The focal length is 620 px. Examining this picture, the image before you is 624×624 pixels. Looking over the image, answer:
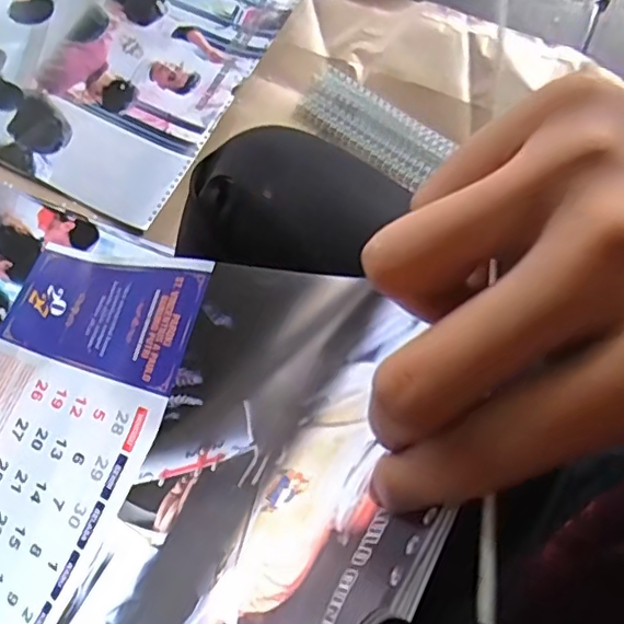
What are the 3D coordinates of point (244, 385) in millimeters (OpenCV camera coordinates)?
(-44, 47, 394)

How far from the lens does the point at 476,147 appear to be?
15.6 cm

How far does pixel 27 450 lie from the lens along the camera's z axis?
1.547 ft

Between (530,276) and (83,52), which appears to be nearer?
(530,276)

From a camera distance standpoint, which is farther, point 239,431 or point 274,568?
point 239,431

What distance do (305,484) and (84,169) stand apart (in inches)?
18.16

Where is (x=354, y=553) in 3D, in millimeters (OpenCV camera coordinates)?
(11, 68, 176)

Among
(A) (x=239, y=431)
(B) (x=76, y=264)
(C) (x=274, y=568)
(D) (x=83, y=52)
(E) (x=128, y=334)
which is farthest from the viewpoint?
(D) (x=83, y=52)

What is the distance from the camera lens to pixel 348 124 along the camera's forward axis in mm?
654

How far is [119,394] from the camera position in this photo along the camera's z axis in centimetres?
45.3

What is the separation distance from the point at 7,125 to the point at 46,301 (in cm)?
21.2

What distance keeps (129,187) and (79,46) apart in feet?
0.637

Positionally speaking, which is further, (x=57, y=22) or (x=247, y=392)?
(x=57, y=22)

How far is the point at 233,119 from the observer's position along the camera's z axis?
2.111 ft

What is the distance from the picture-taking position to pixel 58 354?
50.5cm

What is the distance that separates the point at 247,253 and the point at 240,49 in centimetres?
35.3

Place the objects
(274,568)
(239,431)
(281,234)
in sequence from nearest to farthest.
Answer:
(274,568)
(239,431)
(281,234)

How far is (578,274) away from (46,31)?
70.0 cm

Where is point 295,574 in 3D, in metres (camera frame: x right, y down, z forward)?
(-0.007, 0.094, 0.221)

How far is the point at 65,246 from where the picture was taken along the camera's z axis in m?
0.557

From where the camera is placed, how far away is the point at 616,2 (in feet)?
2.614

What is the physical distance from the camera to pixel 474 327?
13.2 centimetres

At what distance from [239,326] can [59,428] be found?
0.181 metres
